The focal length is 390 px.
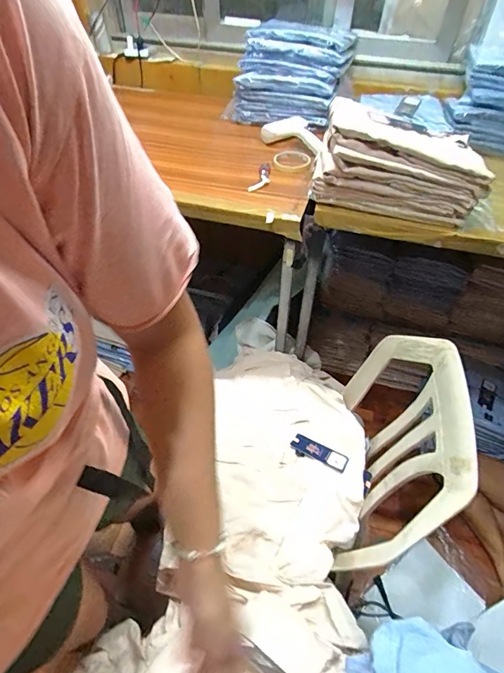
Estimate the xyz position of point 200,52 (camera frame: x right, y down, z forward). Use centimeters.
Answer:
(-15.7, -86.4, 119.6)

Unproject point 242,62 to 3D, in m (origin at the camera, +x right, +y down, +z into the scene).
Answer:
(-0.025, -0.742, 1.063)

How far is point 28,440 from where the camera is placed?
0.741 ft

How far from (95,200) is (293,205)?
63.2 cm

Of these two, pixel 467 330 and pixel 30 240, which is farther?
pixel 467 330

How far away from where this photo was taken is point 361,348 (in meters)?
1.48

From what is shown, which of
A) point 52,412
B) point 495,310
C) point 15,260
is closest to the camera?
point 15,260

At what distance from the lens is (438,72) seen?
1103 mm

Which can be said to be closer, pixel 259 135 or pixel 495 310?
pixel 259 135

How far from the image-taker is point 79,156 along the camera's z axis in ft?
0.64

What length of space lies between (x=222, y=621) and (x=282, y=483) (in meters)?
0.47

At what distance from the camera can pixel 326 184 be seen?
2.329 ft

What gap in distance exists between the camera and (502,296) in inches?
45.48

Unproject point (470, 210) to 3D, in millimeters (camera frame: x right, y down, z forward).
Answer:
(384, -221, 690)

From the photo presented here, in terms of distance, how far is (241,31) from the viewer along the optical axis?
1144mm

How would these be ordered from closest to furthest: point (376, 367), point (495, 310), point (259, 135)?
1. point (376, 367)
2. point (259, 135)
3. point (495, 310)

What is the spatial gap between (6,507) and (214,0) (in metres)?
1.40

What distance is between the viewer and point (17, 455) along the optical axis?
0.22 meters

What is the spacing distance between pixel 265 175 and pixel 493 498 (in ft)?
3.83

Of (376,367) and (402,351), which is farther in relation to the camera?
(376,367)

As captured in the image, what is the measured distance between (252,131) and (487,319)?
2.871ft

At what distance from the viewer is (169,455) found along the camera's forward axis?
1.164 ft

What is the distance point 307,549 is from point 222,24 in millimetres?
1389
